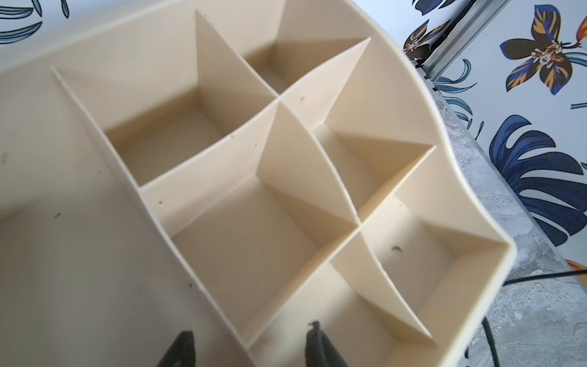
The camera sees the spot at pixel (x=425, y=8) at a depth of 20.2 inches.
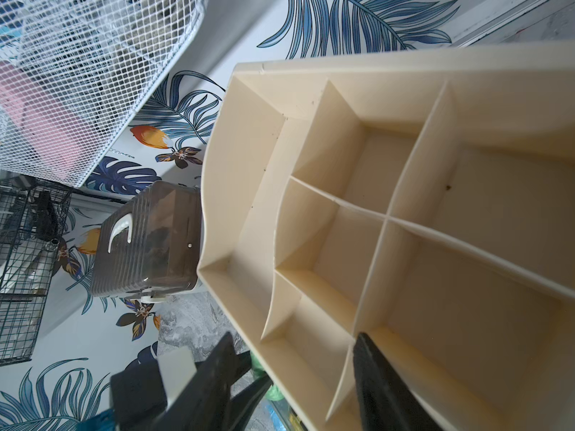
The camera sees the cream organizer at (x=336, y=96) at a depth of 4.8 inches.
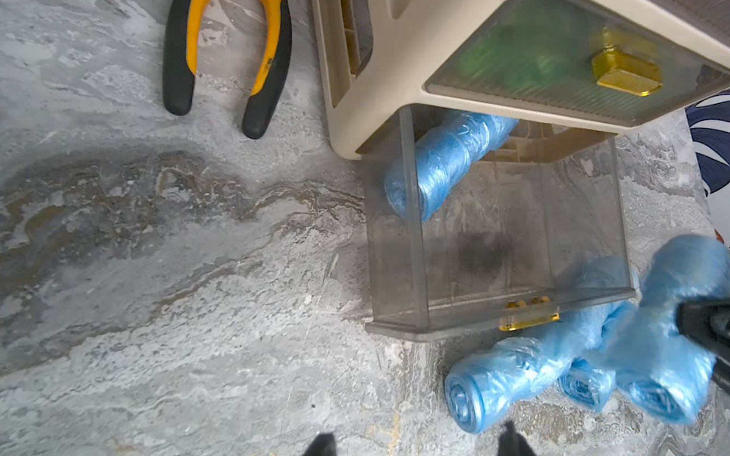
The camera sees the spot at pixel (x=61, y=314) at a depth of 6.9 inches.
